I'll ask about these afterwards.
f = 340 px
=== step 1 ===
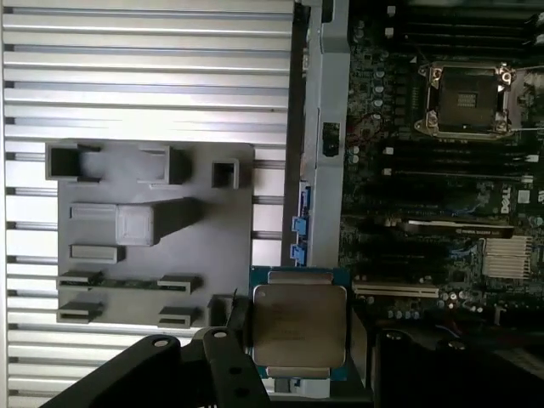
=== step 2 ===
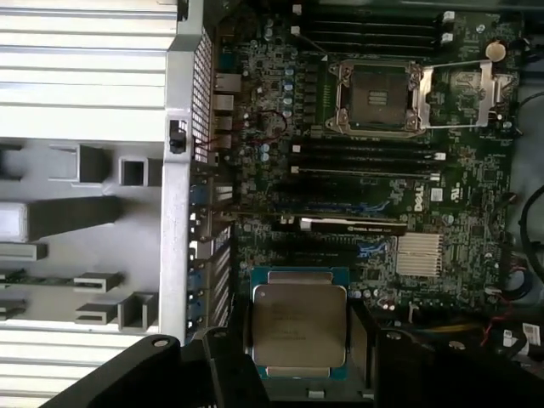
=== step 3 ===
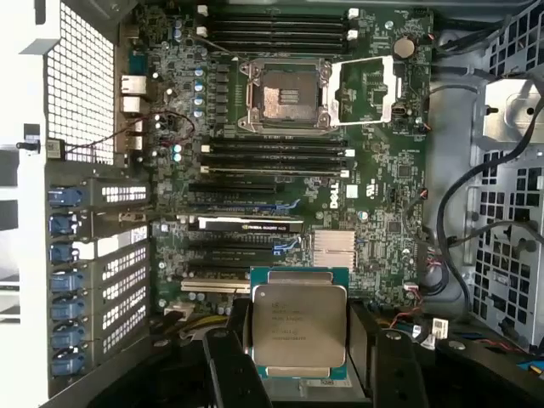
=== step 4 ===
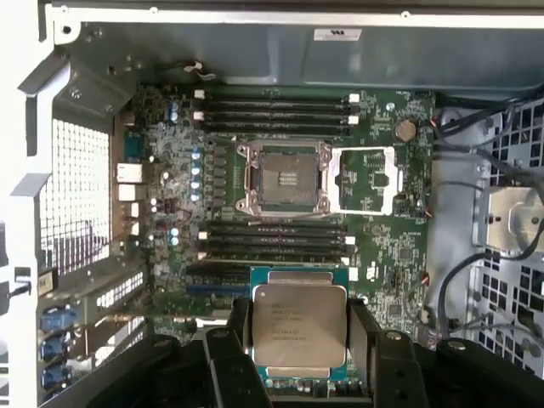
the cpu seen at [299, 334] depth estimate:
15.2 centimetres
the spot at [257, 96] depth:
33.4 centimetres
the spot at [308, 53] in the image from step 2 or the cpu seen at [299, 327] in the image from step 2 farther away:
the spot at [308, 53] in the image from step 2
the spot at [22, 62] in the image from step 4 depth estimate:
19.0 centimetres
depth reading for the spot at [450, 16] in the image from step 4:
18.2 centimetres
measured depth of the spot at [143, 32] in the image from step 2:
36.6 centimetres
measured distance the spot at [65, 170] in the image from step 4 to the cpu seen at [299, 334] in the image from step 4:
20.6 centimetres
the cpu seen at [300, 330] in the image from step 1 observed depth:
15.4 centimetres
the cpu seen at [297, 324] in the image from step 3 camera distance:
15.3 centimetres
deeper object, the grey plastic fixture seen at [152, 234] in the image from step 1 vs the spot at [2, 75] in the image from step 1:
the spot at [2, 75] in the image from step 1
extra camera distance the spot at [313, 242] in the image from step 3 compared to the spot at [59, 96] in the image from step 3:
11.8 centimetres
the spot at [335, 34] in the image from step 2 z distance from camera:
33.9 centimetres
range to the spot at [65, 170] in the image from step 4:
24.4 centimetres
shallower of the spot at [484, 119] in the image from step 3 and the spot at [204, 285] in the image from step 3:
the spot at [484, 119] in the image from step 3
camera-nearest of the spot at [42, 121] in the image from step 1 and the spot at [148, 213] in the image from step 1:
the spot at [148, 213] in the image from step 1
